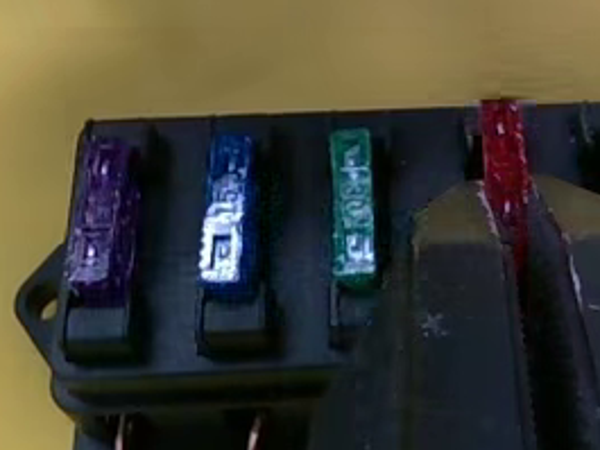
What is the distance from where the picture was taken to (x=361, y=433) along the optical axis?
6.3 cm

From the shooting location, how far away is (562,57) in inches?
5.74

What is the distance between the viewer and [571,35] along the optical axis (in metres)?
0.15

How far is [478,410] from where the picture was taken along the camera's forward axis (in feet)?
0.20

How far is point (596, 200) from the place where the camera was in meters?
0.09

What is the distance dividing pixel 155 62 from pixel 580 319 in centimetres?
9.9

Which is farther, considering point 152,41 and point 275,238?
point 152,41

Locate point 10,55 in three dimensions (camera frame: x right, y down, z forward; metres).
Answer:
(-0.047, -0.028, 0.150)

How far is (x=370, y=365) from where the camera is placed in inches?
2.66

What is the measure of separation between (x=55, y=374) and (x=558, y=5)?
0.329ft

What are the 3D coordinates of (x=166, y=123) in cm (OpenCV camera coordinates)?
(-1.7, -1.4, 12.2)

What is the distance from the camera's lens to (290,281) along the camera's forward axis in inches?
4.47

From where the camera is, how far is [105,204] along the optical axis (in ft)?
0.38

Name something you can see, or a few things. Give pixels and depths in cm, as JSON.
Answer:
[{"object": "red fuse", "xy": [503, 139], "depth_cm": 10.2}]

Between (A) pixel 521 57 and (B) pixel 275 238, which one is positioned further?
(A) pixel 521 57

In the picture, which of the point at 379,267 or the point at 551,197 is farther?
the point at 379,267

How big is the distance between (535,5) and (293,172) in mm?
62
